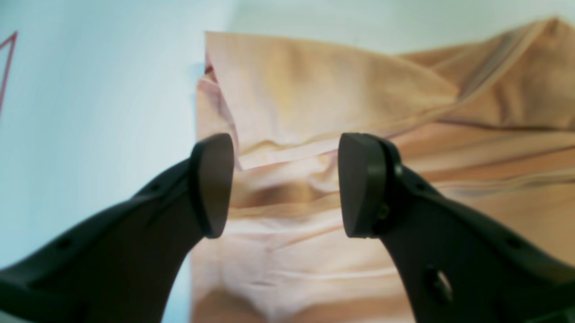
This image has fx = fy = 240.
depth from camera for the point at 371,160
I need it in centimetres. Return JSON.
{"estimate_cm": 8.2}
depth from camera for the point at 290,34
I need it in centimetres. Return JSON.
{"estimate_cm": 20.3}
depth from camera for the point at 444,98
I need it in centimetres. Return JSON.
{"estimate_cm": 16.5}
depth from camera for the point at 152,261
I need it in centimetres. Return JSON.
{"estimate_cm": 7.0}
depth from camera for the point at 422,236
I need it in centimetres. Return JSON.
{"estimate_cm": 7.2}
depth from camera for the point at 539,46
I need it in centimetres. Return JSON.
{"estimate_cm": 15.7}
